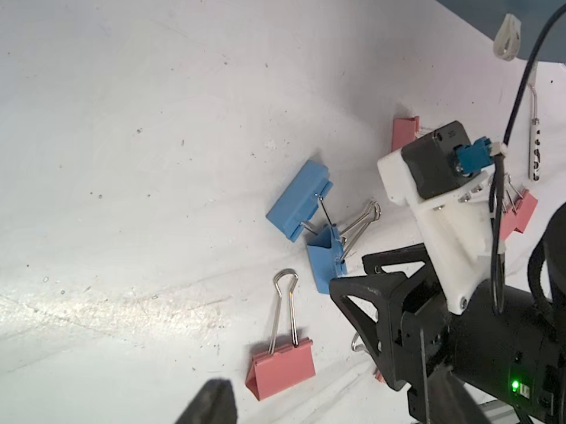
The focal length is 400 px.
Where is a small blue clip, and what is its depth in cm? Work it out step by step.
Location: (295, 208)
Endpoints: (279, 230), (326, 166)
Size in pixels = sqrt((326 - 279)^2 + (230 - 166)^2) = 79 px
Physical size ≈ 5.3 cm
Depth = focal length * physical size / size in pixels = 400 * 5.3 / 79 = 26.8 cm
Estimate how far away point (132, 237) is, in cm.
22.0
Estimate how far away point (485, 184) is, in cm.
22.9
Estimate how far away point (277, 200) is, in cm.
27.8
